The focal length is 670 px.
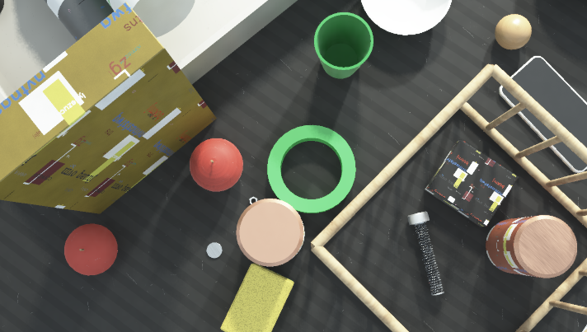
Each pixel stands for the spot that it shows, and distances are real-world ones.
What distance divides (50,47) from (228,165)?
293 millimetres

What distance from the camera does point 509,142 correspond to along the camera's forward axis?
84.4cm

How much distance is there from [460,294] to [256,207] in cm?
28.4

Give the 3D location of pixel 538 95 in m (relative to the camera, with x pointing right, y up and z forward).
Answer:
(0.304, 0.088, 0.841)

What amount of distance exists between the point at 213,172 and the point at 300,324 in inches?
8.51

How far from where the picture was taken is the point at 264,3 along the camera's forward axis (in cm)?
79.6

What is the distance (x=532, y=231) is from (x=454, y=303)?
0.524 ft

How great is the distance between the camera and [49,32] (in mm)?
871

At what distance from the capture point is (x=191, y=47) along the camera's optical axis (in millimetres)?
864

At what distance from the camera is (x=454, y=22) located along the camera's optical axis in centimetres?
86.3

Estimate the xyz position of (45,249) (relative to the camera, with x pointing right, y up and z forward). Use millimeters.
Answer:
(-313, -105, 842)

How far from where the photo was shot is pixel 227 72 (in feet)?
2.829

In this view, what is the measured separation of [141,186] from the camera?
84.8cm

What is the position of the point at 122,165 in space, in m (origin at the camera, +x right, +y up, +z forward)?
(-0.188, 0.001, 0.737)

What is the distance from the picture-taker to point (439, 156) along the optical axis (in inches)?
33.21

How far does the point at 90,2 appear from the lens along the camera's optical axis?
794 millimetres

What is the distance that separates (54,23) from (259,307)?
453mm
